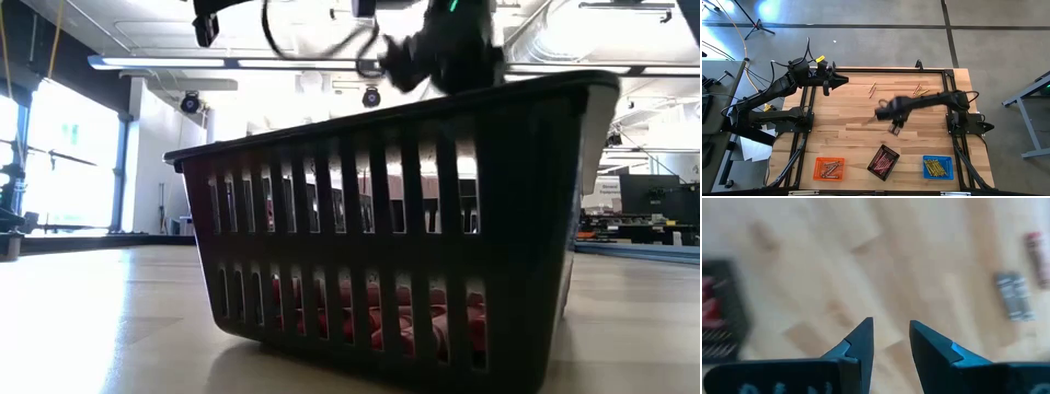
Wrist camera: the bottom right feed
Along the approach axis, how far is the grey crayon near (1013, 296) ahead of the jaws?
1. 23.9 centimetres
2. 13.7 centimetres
2.
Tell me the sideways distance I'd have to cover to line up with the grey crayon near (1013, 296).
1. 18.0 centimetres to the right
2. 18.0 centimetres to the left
1.
